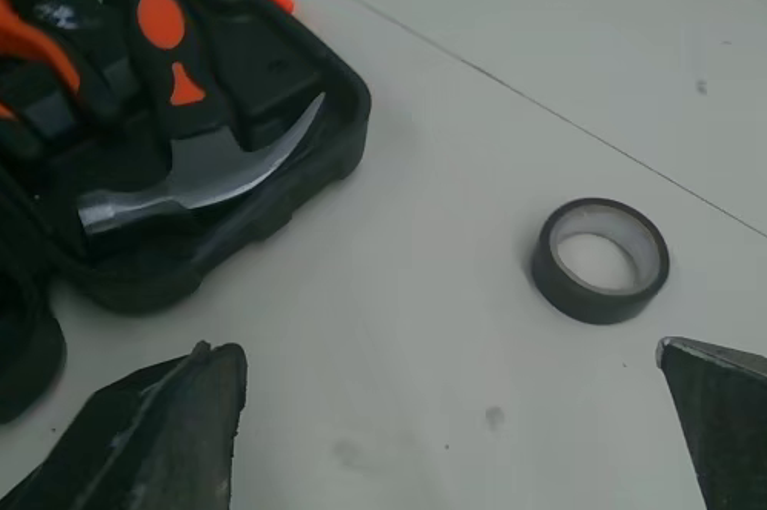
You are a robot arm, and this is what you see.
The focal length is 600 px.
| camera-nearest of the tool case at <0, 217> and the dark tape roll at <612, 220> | tool case |
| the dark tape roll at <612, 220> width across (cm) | 5.1 |
